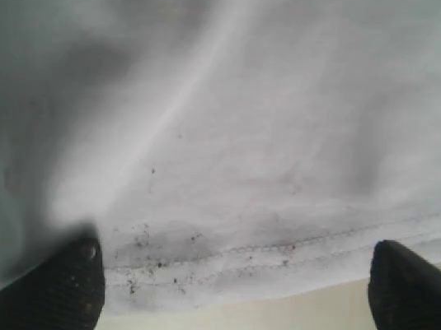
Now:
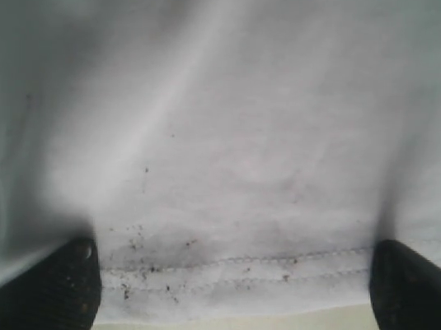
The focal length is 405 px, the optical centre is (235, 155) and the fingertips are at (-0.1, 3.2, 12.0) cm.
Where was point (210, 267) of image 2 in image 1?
[215, 258]
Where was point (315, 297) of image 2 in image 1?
[311, 278]
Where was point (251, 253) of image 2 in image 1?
[253, 243]
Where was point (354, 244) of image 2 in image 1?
[345, 227]
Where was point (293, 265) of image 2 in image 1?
[292, 251]
